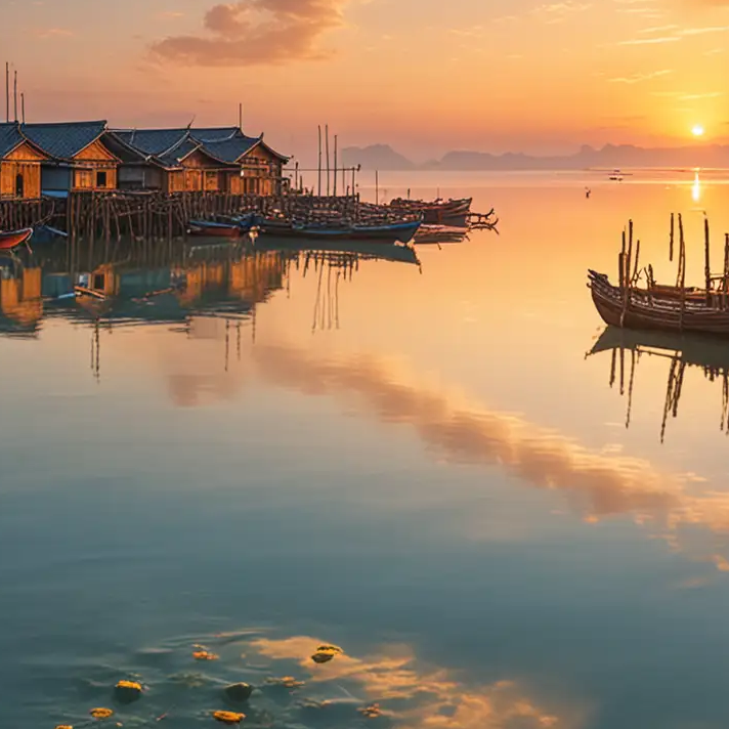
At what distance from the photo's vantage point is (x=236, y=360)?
29997mm

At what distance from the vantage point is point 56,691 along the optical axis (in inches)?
422

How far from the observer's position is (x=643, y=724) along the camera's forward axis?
10.5 m

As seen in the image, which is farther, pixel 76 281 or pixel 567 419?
pixel 76 281

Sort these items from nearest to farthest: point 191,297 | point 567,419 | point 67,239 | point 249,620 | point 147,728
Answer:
1. point 147,728
2. point 249,620
3. point 567,419
4. point 191,297
5. point 67,239

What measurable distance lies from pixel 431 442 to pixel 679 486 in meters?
4.75

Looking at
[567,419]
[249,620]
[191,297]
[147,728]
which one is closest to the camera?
[147,728]

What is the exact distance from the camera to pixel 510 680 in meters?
11.3

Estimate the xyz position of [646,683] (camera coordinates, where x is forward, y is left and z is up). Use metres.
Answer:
(11.42, -2.97, -3.36)

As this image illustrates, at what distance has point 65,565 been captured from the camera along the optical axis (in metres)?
14.1

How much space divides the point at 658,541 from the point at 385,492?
4.36 m

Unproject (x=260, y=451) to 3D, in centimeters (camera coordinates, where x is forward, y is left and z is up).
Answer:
(2031, 192, -162)

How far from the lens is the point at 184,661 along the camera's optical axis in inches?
450

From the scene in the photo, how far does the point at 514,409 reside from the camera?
2496cm

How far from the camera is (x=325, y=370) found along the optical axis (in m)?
29.1

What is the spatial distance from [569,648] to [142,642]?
4.74 meters

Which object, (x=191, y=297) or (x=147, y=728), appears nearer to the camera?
(x=147, y=728)

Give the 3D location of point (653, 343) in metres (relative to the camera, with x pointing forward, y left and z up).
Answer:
(35.41, -9.26, 0.64)

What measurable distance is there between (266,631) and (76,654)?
6.89ft

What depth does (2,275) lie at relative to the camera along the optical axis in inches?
1923

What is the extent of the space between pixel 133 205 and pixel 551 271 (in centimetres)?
2736

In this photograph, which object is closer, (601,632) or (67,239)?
(601,632)

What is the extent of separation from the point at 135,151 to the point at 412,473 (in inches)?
2227
